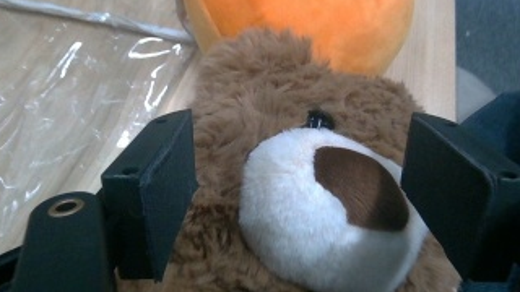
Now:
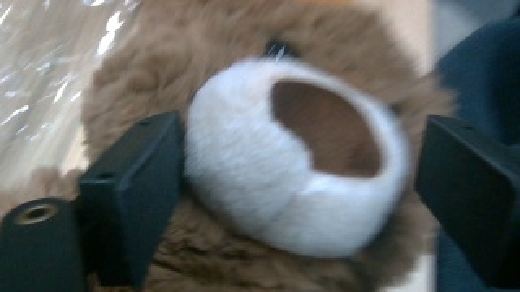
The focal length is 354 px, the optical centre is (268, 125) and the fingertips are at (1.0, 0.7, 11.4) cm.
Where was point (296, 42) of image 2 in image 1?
[333, 113]
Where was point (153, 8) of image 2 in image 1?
[210, 77]
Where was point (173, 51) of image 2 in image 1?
[230, 117]
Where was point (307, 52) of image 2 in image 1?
[342, 122]
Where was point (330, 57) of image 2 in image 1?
[361, 127]
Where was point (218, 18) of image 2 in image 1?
[267, 90]
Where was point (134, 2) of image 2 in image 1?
[184, 53]
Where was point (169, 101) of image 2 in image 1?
[227, 158]
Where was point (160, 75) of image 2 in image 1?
[217, 136]
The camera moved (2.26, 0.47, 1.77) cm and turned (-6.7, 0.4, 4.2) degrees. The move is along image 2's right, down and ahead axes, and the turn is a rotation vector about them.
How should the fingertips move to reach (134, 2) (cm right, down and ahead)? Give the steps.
Same point in image 1: (184, 53)
Lens distortion: small
Without the rotation = (184, 53) rotated by (6.7, -0.4, -4.2) degrees = (172, 15)
Disparity in x = 172 - 134 = 38 px
Pixels from centre = 172 - 268 = -96 px
Depth = (focal length * move right - pixels from centre * move ahead) / disparity = (354 * 2.26 - (-96) * 1.77) / 38 = (800.04 - (-169.92)) / 38 = 969.96 / 38 = 25.5 cm
Right of the camera = (x - centre x) * depth / focal length = (134 - 268) * 25.5 / 354 = -9.7 cm
Down from the camera = (y - centre y) * depth / focal length = (2 - 125) * 25.5 / 354 = -8.9 cm
Offset = (right, down, depth) - fingertips = (-9.7, -8.9, 25.5) - (1.0, 0.7, 11.4) = (-10.7, -9.6, 14.1) cm
Is that point where the fingertips would close? no
